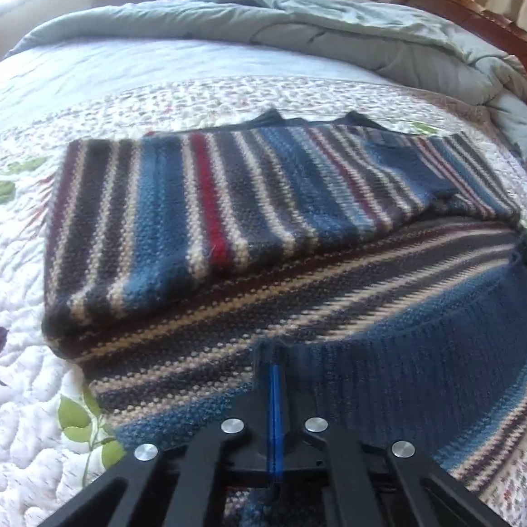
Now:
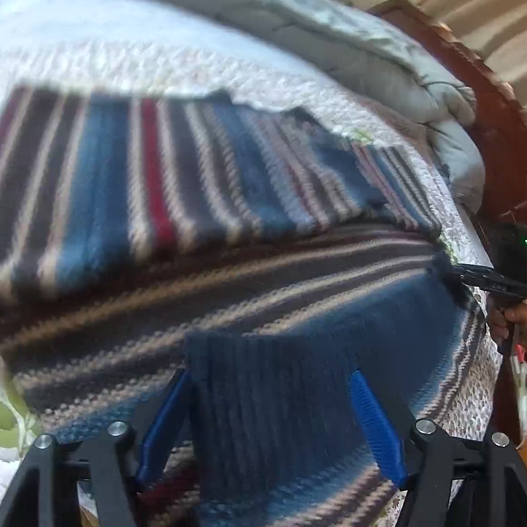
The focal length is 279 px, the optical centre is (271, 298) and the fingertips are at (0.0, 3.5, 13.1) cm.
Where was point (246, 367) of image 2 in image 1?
[306, 374]
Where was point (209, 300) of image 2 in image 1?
[271, 311]
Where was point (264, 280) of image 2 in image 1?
[328, 287]
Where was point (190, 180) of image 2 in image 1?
[245, 201]
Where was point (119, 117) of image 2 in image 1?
[172, 154]
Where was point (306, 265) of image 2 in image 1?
[374, 268]
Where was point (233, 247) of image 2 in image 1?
[291, 259]
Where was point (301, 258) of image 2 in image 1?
[368, 262]
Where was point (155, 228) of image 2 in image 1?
[212, 250]
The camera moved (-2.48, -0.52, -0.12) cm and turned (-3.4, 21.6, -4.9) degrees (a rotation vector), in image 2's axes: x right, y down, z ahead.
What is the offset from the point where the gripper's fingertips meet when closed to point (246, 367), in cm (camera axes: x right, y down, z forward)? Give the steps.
Same point in image 1: (306, 374)
Lens distortion: small
With the camera's turn undone = (306, 374) rotated by (3.4, -21.6, 4.9) degrees = (193, 356)
Shift in x = 193 - 246 = -53 px
Pixels from centre = 193 - 271 = -78 px
Depth = (focal length × move right - pixels from centre × move ahead) / shift = (279 × (-2.48) - (-78) × (-0.12)) / (-53) = (-691.92 - 9.36) / (-53) = -701.28 / (-53) = 13.2 cm
Right of the camera = (x - centre x) × depth / focal length = (246 - 271) × 13.2 / 279 = -1.2 cm
Down from the camera = (y - centre y) × depth / focal length = (367 - 298) × 13.2 / 279 = 3.3 cm
Offset = (right, down, depth) - fingertips = (-1.2, 3.3, 13.2) - (0.0, 3.5, 13.1) = (-1.2, -0.2, 0.1) cm
Would closing now pinch that exact spot? yes
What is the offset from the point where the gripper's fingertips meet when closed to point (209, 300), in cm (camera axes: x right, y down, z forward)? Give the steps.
Same point in image 1: (271, 311)
Lens distortion: small
With the camera's turn undone = (271, 311) rotated by (3.4, -21.6, 4.9) degrees = (160, 290)
Shift in x = 160 - 209 = -49 px
Pixels from centre = 160 - 271 = -111 px
Depth = (focal length × move right - pixels from centre × move ahead) / shift = (279 × (-2.48) - (-111) × (-0.12)) / (-49) = (-691.92 - 13.32) / (-49) = -705.24 / (-49) = 14.4 cm
Right of the camera = (x - centre x) × depth / focal length = (209 - 271) × 14.4 / 279 = -3.2 cm
Down from the camera = (y - centre y) × depth / focal length = (300 - 298) × 14.4 / 279 = 0.1 cm
Offset = (right, down, depth) - fingertips = (-3.2, 0.1, 14.4) - (0.0, 3.5, 13.1) = (-3.2, -3.4, 1.3) cm
Would closing now pinch that exact spot? no
